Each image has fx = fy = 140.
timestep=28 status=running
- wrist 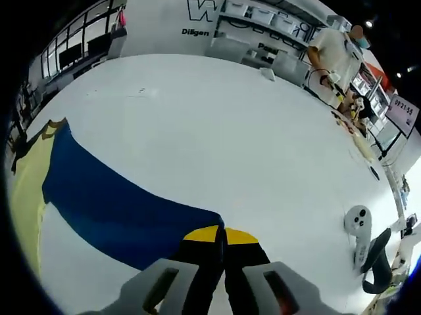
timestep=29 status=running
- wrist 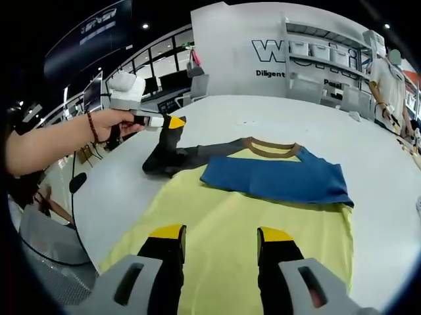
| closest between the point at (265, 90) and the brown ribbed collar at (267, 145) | brown ribbed collar at (267, 145) |
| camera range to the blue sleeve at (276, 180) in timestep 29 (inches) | 9.2 |
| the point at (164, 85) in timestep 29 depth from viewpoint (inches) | 123.8 |
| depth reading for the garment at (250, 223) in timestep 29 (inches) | 7.2 |
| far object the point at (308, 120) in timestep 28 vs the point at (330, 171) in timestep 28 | point at (308, 120) in timestep 28 |
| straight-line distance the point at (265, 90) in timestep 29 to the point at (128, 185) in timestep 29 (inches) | 104.4 |
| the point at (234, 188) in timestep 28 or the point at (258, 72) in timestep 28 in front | point at (234, 188) in timestep 28 |
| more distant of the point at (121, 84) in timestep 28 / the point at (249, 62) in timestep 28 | point at (249, 62) in timestep 28 |
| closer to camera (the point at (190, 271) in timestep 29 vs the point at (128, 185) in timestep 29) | point at (190, 271) in timestep 29 |
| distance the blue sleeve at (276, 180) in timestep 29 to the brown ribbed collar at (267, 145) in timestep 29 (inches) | 5.0 |
